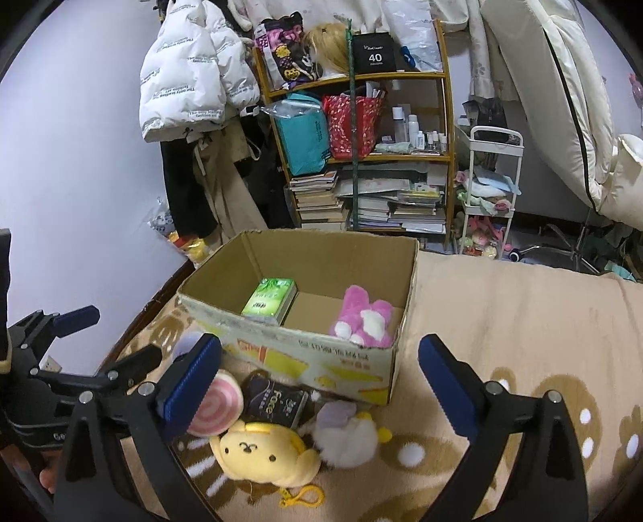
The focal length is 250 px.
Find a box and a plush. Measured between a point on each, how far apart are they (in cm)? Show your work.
Box: at (324, 263), depth: about 32.2 cm
Plush: at (257, 452), depth: about 17.1 cm
Offset in the image plane: about 18.2 cm
Depth offset = 32.2 - 17.1 = 15.1 cm
Straight-line distance = sqrt(offset in the image plane^2 + depth offset^2) = sqrt(18.2^2 + 15.1^2) = 23.6 cm
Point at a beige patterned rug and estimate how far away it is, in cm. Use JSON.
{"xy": [461, 301], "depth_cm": 30.6}
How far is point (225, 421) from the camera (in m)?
0.20
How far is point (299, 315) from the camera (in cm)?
34.1
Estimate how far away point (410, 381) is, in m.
0.24
